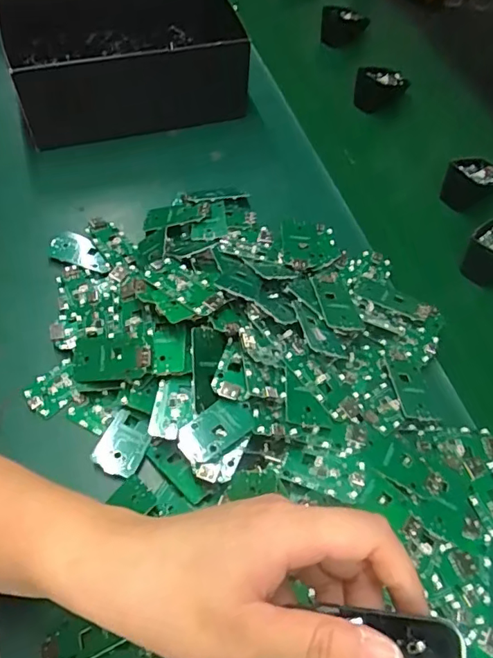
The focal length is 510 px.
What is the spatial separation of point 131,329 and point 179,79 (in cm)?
28.8

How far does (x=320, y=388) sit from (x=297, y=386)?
0.058 feet

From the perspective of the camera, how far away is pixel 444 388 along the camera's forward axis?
0.404 m

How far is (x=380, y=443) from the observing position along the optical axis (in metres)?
0.348

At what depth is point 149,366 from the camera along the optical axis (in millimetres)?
361

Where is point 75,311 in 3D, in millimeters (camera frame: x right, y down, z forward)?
(-134, -14, 397)

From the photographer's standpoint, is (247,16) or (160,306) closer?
(160,306)

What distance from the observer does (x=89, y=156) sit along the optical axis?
1.741ft

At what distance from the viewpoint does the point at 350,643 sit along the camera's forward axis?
0.580 feet

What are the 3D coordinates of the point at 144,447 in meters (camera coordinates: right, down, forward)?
(-0.072, 0.083, 0.356)

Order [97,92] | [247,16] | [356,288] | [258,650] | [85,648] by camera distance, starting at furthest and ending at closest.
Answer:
[247,16]
[97,92]
[356,288]
[85,648]
[258,650]

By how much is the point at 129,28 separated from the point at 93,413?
1.604ft

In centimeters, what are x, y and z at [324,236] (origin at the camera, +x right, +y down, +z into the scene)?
(7.2, -8.5, 46.9)

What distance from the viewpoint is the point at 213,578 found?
0.590 feet

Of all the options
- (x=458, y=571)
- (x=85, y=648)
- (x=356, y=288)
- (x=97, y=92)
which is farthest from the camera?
(x=97, y=92)

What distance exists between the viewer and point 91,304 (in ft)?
1.297

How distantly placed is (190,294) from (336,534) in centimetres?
22.4

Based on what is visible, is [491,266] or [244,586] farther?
[491,266]

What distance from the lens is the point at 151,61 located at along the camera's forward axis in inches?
19.08

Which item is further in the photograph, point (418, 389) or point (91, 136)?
point (91, 136)

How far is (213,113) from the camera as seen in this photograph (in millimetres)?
569

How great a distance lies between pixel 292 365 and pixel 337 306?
77 mm

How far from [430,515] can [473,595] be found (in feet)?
0.167
